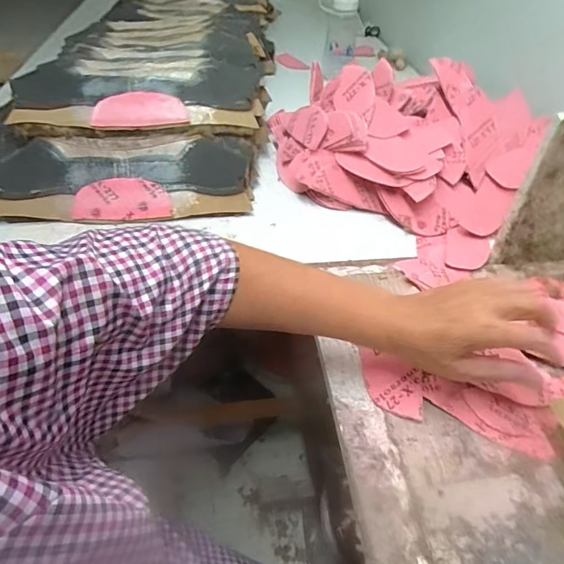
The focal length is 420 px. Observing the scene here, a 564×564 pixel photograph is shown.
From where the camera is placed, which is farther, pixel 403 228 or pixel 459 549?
pixel 403 228

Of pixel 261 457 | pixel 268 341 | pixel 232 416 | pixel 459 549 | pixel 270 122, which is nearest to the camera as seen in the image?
pixel 459 549

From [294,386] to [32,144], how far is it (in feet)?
3.02

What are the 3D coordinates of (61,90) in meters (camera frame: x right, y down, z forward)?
(-0.330, -0.286, 0.628)

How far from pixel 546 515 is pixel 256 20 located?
114.1cm

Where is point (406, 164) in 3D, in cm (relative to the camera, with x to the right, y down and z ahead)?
(17.6, -16.6, 59.1)

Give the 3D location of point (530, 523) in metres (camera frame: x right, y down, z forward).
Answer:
(0.190, 0.185, 0.321)

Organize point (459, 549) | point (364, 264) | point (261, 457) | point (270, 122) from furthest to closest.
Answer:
point (261, 457)
point (270, 122)
point (364, 264)
point (459, 549)

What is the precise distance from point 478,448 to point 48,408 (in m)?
0.34

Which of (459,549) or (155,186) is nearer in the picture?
(459,549)

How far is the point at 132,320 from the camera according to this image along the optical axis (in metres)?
0.30

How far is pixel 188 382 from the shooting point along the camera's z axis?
1199 mm

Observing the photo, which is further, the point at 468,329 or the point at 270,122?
the point at 270,122

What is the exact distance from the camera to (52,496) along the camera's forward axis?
20.3 cm

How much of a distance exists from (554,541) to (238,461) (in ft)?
2.85

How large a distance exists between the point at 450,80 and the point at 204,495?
3.314ft

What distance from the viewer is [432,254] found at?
56.7cm

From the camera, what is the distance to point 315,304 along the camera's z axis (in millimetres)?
369

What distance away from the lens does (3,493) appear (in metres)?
0.18

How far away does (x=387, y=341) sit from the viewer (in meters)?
0.37

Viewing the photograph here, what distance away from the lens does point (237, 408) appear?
0.94 m

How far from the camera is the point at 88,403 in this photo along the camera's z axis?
33.3 cm

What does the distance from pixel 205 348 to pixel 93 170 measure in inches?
28.78
